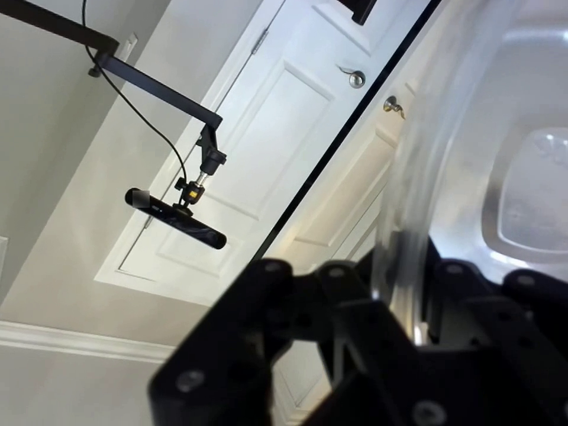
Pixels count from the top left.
Q: Which has the larger depth value, the lunch box @ (564,189) or point (287,245)?
A: point (287,245)
Q: How far away from the viewer does point (294,46) sit in m?
A: 1.37
Q: From the camera, how far is point (70,318) in m?
A: 1.67
Q: Please give distance of the lunch box @ (564,189) from point (85,129). Measure in m.
A: 1.43
Q: How long would a straight line from point (119,151) to point (55,331) be in m?
A: 0.68
Q: What's the z-distance of point (85,129) from the camera in m?
A: 1.39
Q: Which one is deeper in the image, point (90,351) or point (119,151)?
A: point (90,351)
Q: Quick one: depth of point (55,331) in m?
A: 1.57
